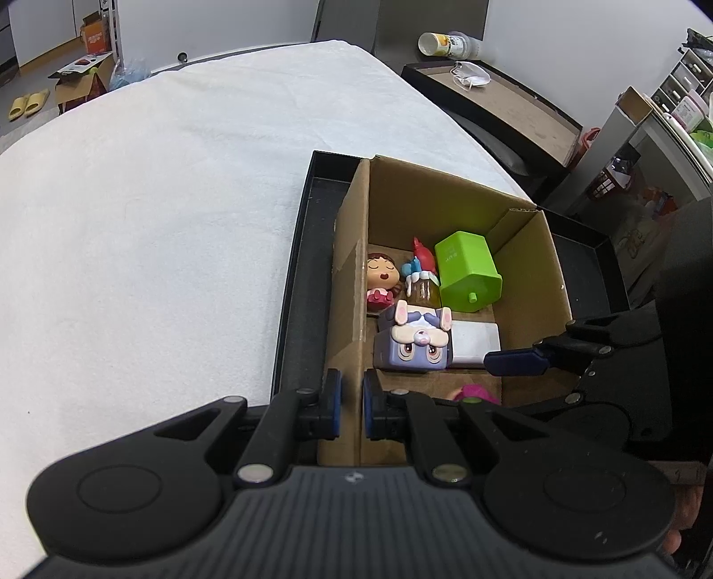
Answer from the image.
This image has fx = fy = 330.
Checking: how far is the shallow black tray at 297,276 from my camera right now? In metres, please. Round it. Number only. 0.26
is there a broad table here yes
